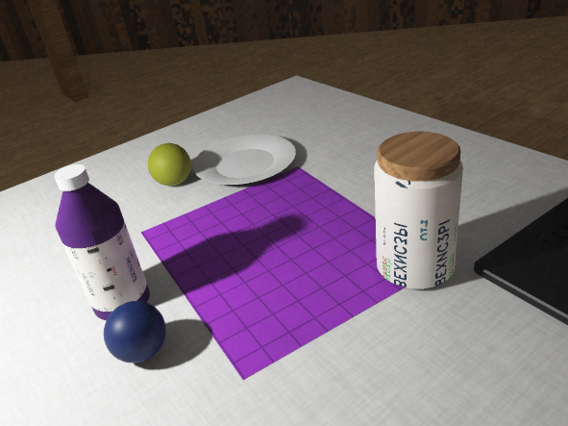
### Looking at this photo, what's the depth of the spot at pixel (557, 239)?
22.7 in

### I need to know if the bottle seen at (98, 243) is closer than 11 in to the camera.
nope

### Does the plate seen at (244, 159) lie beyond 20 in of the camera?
yep

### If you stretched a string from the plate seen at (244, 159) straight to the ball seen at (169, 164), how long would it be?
5.3 in

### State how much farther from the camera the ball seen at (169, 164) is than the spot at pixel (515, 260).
8.2 in

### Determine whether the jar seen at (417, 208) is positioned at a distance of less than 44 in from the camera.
yep

